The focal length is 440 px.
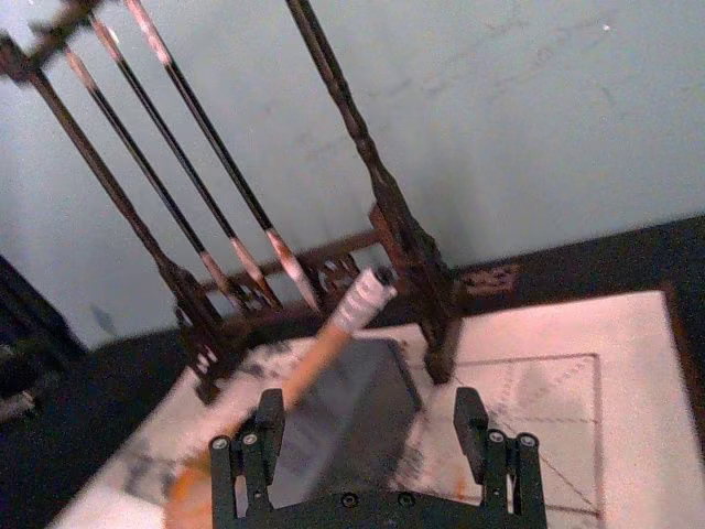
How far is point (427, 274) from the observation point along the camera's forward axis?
0.310 metres

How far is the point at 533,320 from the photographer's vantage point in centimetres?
31.1

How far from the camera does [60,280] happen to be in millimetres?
813

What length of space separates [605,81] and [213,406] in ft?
1.434

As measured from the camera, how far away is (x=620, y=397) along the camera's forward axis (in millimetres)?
229

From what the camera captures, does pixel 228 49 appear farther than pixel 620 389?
Yes

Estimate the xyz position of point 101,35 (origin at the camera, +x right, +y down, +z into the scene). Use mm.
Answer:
(-174, -161, 301)

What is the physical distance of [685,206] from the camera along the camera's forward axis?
327 mm

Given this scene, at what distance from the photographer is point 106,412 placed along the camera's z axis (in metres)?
0.557

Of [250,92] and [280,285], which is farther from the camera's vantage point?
[280,285]

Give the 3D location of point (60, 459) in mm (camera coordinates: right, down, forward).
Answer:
(-341, 229, 506)

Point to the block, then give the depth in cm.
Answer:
(342, 418), 22.6 cm

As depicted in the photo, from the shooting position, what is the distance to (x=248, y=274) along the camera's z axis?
1.263 feet

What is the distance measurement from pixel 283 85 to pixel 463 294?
25.4cm

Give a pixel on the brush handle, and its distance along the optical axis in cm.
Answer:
[331,341], 20.4 cm

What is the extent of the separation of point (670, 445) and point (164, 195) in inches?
14.62

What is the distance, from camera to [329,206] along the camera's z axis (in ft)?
1.521

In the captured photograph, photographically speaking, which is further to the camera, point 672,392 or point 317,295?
point 317,295

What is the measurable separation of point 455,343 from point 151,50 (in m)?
0.414
